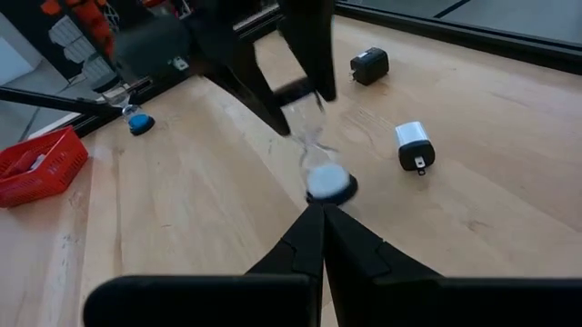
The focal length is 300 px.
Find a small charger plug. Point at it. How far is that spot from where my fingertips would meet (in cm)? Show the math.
Where the fingertips would meet: pixel (321, 216), depth ~ 10.9 cm
Small charger plug: pixel (415, 146), depth ~ 25.4 cm
Ahead = object depth - fingertip depth = 25.4 - 10.9 = 14.5 cm
Right of the fingertips ~ 9.5 cm
Down from the fingertips ~ -3.5 cm
Straight-line distance = sqrt(ahead**2 + right**2 + down**2) = sqrt(14.5**2 + 9.5**2 + (-3.5)**2) = 17.7 cm
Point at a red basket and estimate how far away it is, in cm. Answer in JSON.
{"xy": [39, 183], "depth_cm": 44.5}
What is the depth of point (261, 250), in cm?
26.7
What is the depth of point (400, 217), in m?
0.244
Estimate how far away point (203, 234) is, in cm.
30.3
